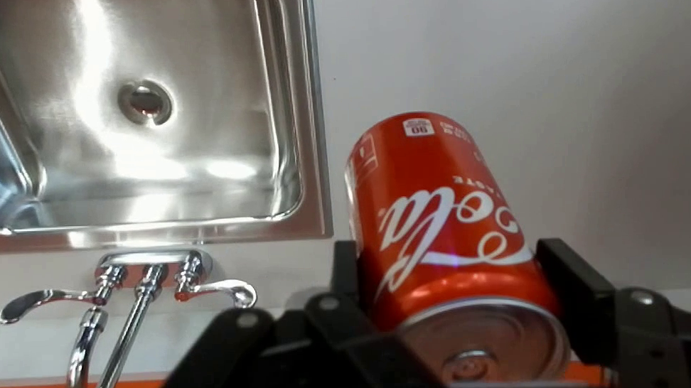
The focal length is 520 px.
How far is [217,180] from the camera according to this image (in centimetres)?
73.0

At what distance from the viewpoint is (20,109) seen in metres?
0.688

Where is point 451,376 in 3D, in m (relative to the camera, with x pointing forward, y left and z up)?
(0.140, -0.029, -0.050)

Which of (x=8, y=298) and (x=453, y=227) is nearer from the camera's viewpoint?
(x=453, y=227)

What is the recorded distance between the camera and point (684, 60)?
0.549 meters

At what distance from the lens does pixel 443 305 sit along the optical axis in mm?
128

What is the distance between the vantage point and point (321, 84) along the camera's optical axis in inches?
22.19

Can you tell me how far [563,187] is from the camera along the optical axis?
637 mm

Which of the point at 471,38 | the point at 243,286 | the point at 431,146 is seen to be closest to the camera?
the point at 431,146

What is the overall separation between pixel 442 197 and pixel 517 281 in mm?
36

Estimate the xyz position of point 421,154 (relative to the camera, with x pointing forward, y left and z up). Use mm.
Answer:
(177, -26, 13)

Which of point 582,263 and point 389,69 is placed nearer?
point 582,263

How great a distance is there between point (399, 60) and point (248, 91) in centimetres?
22.5

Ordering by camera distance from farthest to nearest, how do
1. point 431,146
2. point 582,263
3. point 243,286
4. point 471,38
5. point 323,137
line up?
point 243,286 > point 323,137 > point 471,38 > point 431,146 > point 582,263

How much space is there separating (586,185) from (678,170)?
107 mm

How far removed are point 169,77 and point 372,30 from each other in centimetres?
29.0

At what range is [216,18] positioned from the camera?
0.630m

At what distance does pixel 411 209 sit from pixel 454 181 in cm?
1.8

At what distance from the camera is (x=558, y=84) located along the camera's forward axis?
1.848 ft

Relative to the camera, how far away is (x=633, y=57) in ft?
1.796

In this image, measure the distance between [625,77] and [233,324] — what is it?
571 millimetres

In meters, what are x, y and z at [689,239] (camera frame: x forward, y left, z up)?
(0.682, -0.454, -0.061)

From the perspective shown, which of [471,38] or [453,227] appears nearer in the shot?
[453,227]
